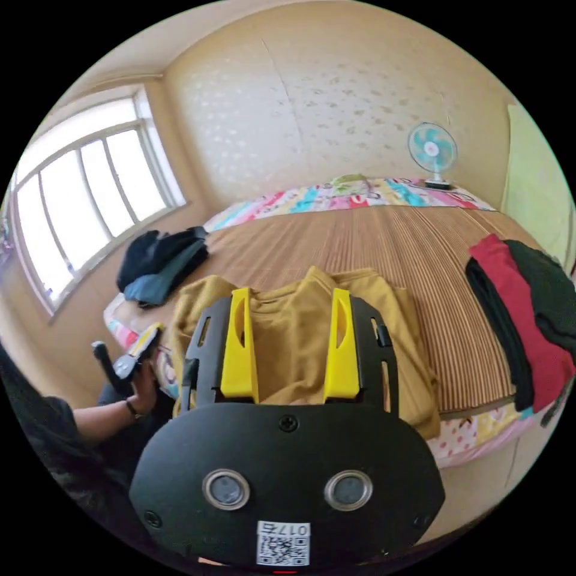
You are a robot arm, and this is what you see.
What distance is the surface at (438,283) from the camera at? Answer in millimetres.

328mm.

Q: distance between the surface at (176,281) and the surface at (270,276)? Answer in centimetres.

46.7cm.

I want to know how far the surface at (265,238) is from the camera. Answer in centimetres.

80.9cm.

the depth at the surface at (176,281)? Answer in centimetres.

67.0cm.

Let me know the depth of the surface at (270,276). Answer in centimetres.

54.2cm.

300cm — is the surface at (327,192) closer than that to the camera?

Yes.

